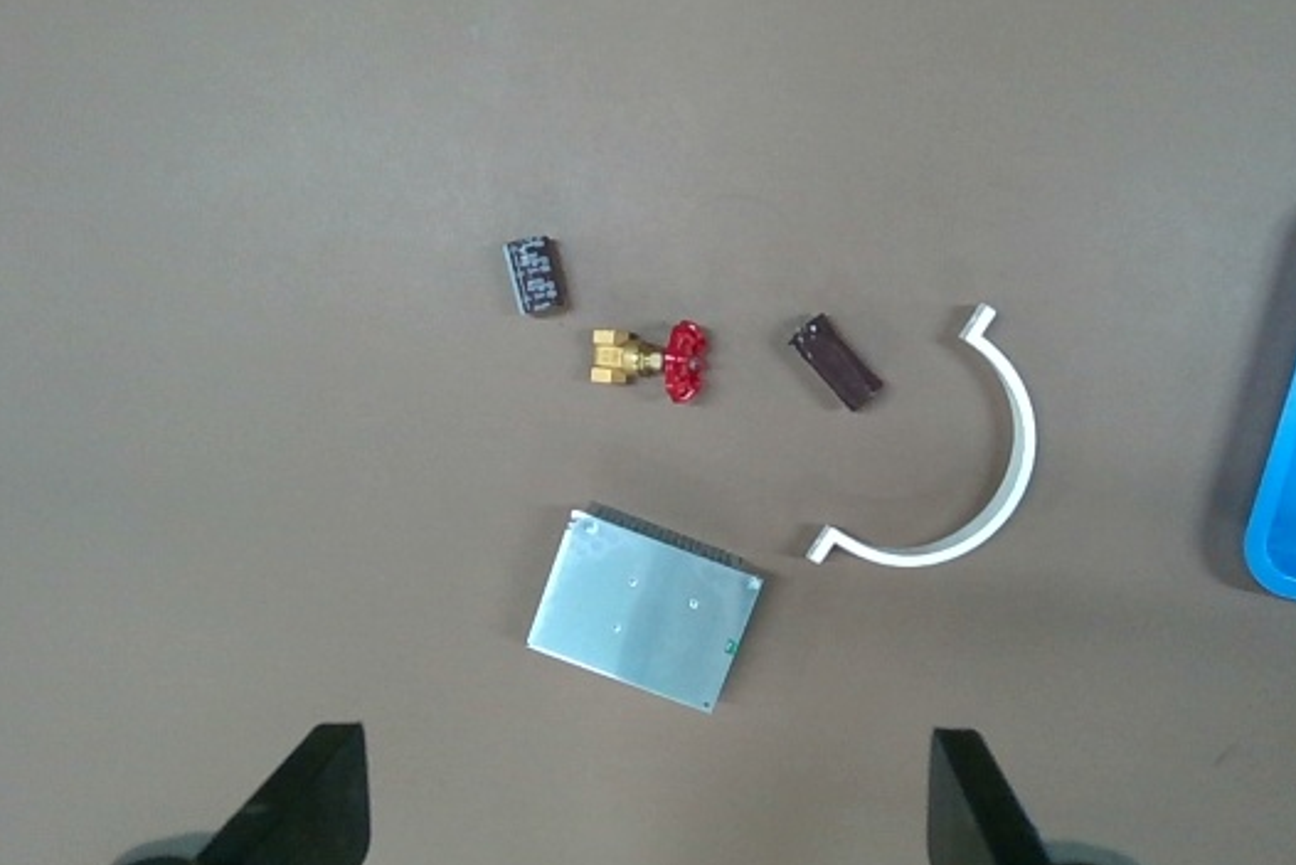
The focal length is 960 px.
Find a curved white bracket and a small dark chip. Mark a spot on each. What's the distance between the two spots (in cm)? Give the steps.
Curved white bracket: pixel (1026, 434), depth ≈ 60.6 cm
Small dark chip: pixel (816, 341), depth ≈ 60.6 cm
Gap across the image ≈ 14.6 cm
Depth gap = 60.6 − 60.6 = 0.0 cm
Distance = √(gap across the image² + depth gap²) = √(14.6² + 0.0²) = 14.6 cm
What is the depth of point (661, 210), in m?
0.622
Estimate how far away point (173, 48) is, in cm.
62.2
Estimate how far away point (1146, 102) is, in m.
0.600
